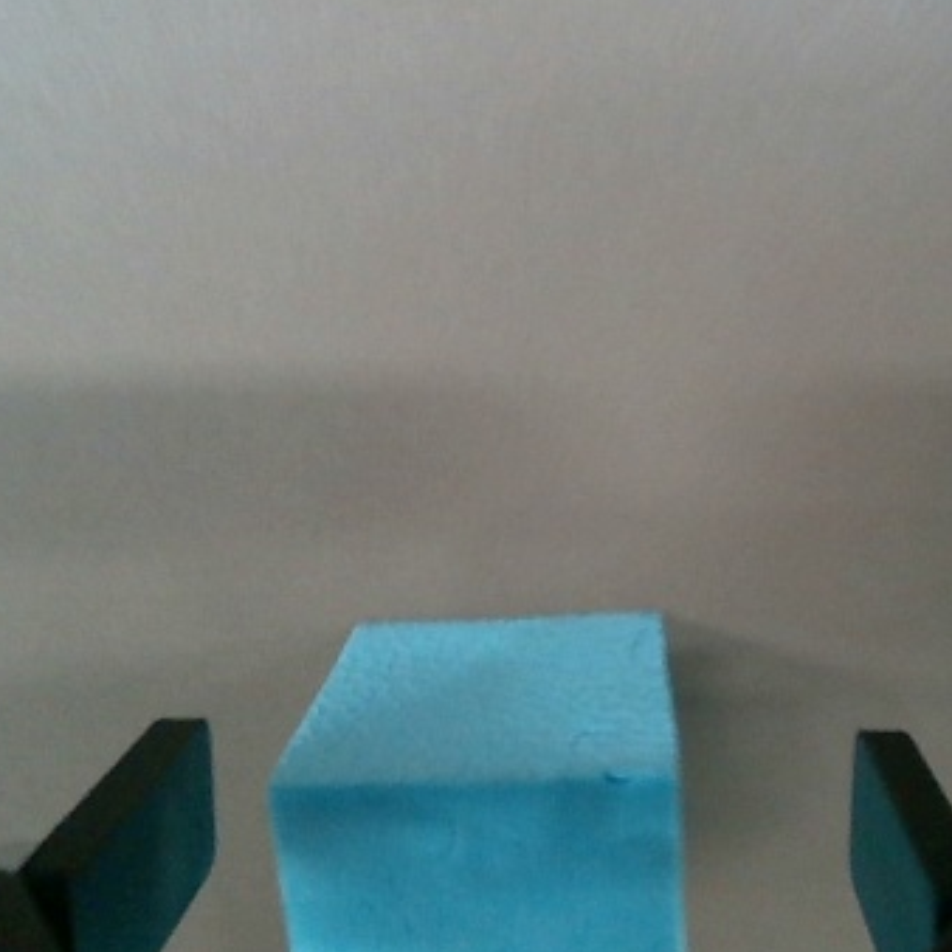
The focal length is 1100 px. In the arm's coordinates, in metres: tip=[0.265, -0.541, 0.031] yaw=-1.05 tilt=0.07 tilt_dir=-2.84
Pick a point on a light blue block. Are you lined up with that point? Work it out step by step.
Light blue block: at (488, 815)
Going straight down, the gripper lands at: (534, 785)
Gap right in the picture ≈ -0.006 m
Gap up in the picture ≈ 0.004 m
Picture right, in the arm's axes = (cos(yaw), sin(yaw)) = (cos(-1.05), sin(-1.05)) = (0.498, -0.867)
Picture up, in the arm's axes = (-sin(yaw), cos(yaw)) = (0.867, 0.498)
Move = gap right × picture right + gap up × picture up = -0.006 × (0.498, -0.867) + 0.004 × (0.867, 0.498) = (0.000, 0.007) m
Target = tip + move = (0.265, -0.541) + (0.000, 0.007) = (0.265, -0.534) m
Length of the move = √(0.000² + 0.007²) = 0.007 m
Lined up (within 0.02 m)? 0.007 < 0.02, so yes
